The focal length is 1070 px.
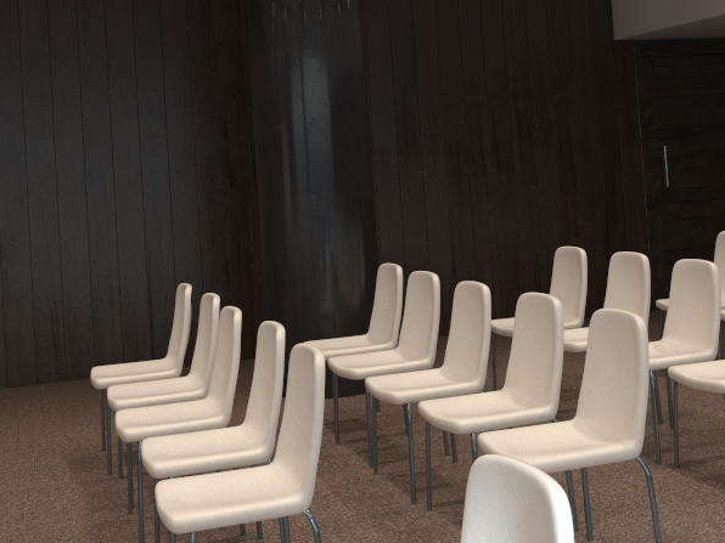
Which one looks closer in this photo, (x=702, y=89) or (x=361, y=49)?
(x=361, y=49)

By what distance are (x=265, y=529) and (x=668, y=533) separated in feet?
5.29

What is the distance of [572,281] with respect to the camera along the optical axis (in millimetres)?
6669

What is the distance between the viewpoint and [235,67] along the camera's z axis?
841 centimetres

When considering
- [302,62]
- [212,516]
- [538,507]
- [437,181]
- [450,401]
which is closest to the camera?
[538,507]

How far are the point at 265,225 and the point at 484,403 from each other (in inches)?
113

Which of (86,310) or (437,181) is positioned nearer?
(86,310)

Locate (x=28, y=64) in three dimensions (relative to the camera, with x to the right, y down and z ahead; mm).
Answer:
(-2529, -1555, 7890)

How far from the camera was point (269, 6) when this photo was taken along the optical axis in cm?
683

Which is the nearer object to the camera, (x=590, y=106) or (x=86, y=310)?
(x=86, y=310)

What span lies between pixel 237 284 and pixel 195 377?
124 inches

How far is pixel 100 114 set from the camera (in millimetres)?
8095

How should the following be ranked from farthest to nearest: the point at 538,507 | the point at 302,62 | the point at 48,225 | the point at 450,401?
the point at 48,225 → the point at 302,62 → the point at 450,401 → the point at 538,507

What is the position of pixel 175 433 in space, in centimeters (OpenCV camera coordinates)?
(-77, 65, 450)

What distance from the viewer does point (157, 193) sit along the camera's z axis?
326 inches

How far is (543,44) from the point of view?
9.28 m

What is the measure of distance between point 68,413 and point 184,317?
5.91 ft

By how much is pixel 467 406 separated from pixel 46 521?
1.94 meters

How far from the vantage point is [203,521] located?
3.33 metres

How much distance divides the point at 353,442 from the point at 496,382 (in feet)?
5.28

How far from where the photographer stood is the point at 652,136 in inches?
383

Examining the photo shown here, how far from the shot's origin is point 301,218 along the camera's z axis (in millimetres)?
6918

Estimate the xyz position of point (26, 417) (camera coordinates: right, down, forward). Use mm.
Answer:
(-2168, 926, 7038)
